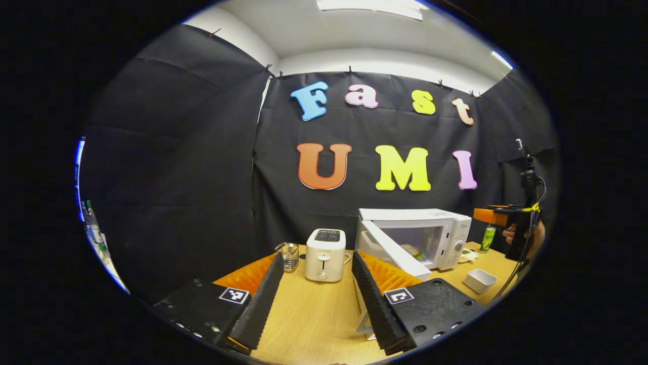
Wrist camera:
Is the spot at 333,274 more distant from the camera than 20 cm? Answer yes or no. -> yes
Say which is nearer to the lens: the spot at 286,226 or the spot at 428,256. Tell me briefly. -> Going with the spot at 428,256.
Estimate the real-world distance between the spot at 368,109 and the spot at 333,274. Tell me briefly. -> Roughly 100.8 cm in a straight line.
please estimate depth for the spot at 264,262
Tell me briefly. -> Roughly 11.6 cm from the viewpoint.
